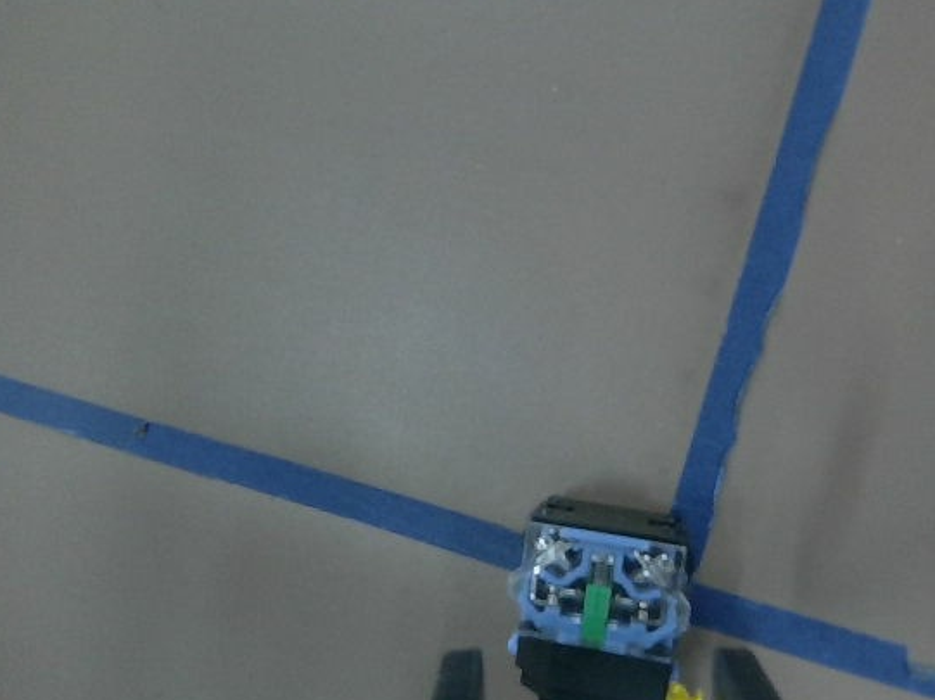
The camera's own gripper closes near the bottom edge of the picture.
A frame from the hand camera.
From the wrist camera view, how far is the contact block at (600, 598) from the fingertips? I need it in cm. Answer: About 2.1 cm from the contact block at (600, 598).
